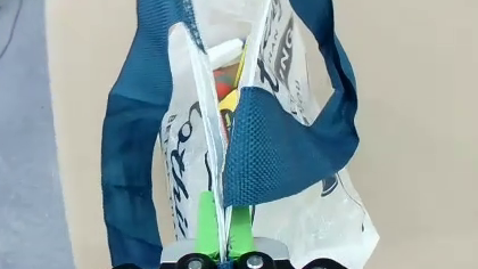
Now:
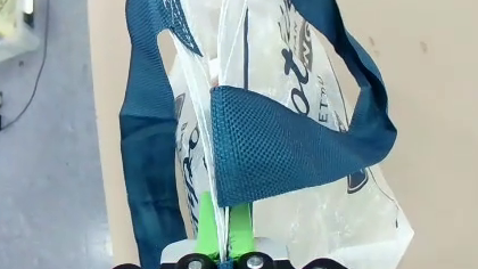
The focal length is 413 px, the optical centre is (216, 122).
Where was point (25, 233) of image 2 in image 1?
[3, 170]
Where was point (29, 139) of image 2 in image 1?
[6, 82]
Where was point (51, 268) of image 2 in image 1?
[27, 204]
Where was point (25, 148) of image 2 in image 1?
[3, 91]
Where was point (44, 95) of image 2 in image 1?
[21, 40]
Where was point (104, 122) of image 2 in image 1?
[58, 117]
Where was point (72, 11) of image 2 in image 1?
out of view
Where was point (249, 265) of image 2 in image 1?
on the gripper
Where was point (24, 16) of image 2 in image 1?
out of view
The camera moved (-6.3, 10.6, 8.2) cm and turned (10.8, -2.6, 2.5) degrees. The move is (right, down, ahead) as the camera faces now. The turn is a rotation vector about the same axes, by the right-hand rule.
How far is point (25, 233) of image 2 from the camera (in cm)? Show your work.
In image 1: (3, 170)
Lens distortion: too large to triangulate
Depth ≈ 148.1 cm
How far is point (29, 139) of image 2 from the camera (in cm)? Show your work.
In image 1: (6, 82)
Lens distortion: too large to triangulate
Depth ≈ 154.7 cm
